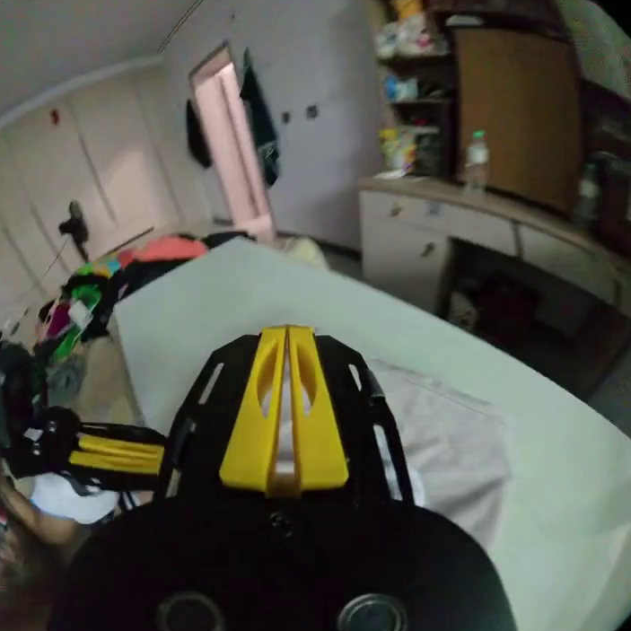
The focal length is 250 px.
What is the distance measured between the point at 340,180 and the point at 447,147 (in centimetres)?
105.8

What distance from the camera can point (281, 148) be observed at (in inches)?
85.59

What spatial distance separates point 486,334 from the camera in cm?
135.1

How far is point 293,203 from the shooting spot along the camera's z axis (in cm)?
253.8

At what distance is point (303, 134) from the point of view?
6.288ft

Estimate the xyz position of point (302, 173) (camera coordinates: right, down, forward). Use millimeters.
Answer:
(-97, -1351, 2210)

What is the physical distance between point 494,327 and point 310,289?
1325 millimetres

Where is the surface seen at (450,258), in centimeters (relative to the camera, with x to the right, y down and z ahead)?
(69.6, -29.8, 119.8)

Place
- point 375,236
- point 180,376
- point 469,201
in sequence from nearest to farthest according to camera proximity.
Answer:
point 180,376
point 469,201
point 375,236

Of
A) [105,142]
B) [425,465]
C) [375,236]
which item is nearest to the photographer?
[425,465]

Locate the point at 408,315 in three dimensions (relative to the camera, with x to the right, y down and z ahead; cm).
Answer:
(17.4, -0.1, 45.6)

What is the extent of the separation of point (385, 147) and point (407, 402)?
1.478 metres

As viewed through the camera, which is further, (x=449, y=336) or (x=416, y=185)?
(x=416, y=185)

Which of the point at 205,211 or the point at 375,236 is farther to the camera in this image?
the point at 205,211

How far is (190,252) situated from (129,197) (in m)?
2.954

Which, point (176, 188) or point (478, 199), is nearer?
point (478, 199)

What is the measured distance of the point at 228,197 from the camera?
126.84 inches

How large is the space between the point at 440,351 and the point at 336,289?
0.825 feet

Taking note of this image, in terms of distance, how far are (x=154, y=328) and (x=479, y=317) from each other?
1.604 meters

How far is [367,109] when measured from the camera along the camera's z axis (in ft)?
4.734

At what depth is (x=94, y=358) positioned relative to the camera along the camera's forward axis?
0.824 m

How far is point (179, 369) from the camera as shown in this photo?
16.36 inches

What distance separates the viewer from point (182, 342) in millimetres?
473
